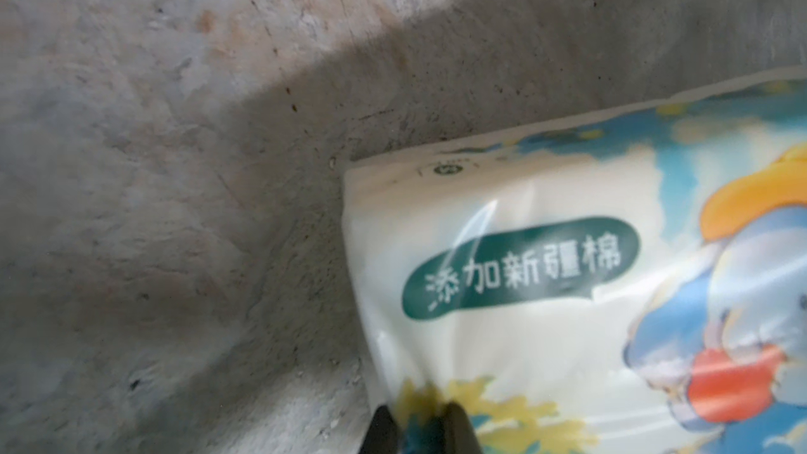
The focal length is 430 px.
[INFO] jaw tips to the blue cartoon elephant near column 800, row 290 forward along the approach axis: 0.3 in
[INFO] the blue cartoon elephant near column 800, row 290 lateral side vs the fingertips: right
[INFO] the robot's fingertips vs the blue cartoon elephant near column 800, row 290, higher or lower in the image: lower
